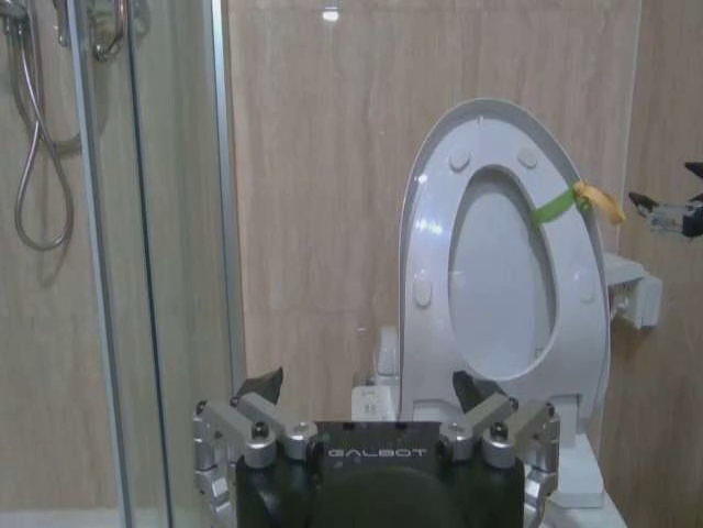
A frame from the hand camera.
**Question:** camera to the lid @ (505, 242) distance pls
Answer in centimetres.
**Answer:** 72.0 centimetres.

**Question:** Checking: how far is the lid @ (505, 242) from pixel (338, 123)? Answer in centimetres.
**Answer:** 48.9 centimetres.

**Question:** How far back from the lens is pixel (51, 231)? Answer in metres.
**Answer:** 0.970 metres.

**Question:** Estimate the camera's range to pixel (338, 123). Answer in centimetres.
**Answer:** 95.6 centimetres.

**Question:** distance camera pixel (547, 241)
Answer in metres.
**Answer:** 0.666 metres.

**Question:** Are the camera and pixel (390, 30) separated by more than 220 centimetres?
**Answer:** No.

